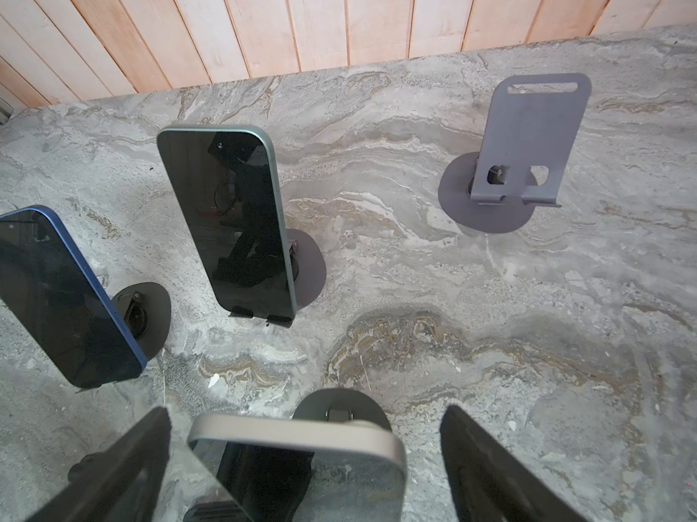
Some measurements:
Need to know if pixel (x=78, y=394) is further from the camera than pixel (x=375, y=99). no
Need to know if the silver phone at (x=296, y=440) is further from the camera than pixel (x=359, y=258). no
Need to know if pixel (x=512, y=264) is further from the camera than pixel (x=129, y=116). no
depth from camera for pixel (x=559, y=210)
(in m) Pixel (x=559, y=210) sits about 0.290 m away.
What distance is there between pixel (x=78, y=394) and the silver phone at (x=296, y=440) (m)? ~0.313 m
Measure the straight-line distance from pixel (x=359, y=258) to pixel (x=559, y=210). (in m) Estimated: 0.181 m.
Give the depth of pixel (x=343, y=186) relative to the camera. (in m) I'd say 0.317 m.
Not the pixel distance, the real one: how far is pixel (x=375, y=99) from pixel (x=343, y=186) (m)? Close to 0.121 m.
